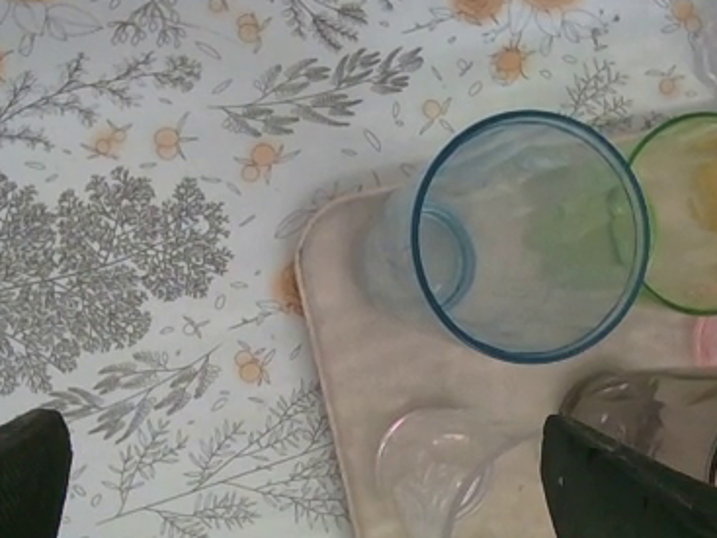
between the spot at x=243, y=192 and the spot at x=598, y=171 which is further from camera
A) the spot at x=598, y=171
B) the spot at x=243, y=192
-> B
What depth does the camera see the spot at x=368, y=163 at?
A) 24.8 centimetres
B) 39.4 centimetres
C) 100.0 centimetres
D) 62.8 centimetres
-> B
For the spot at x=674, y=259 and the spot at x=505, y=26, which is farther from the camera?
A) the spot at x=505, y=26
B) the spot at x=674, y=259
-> A
